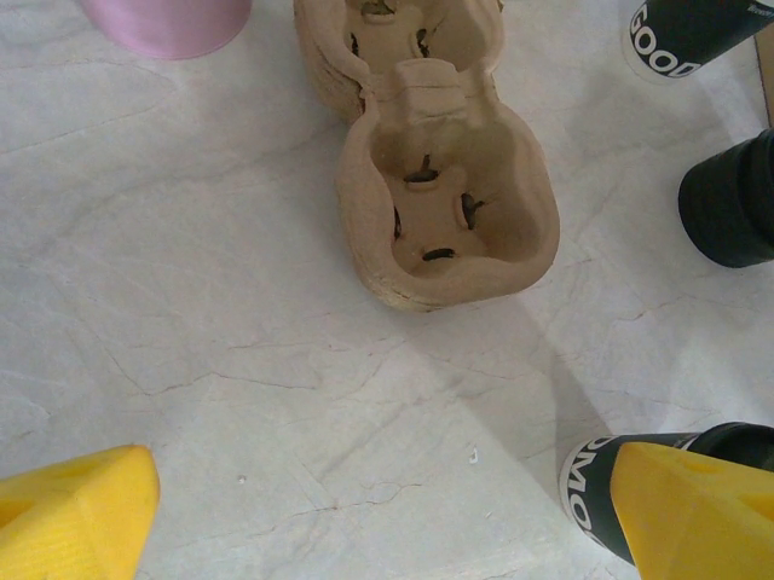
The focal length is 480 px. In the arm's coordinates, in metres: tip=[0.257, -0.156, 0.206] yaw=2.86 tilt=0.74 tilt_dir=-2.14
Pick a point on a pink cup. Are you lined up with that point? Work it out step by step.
Pink cup: pixel (160, 29)
Going straight down, the gripper lands at: (299, 431)
Error right in the picture ≈ -0.090 m
Error up in the picture ≈ 0.226 m
Picture right, in the arm's axes = (cos(yaw), sin(yaw)) = (cos(2.86), sin(2.86)) = (-0.961, 0.278)
Picture up, in the arm's axes = (-sin(yaw), cos(yaw)) = (-0.278, -0.961)
Move = error right × picture right + error up × picture up = -0.090 × (-0.961, 0.278) + 0.226 × (-0.278, -0.961) = (0.024, -0.242) m
New position = tip + move = (0.257, -0.156) + (0.024, -0.242) = (0.281, -0.398) m
Distance to move = √(0.024² + (-0.242)²) = 0.243 m
Lined up (within 0.02 m)? 0.243 ≥ 0.02, so no
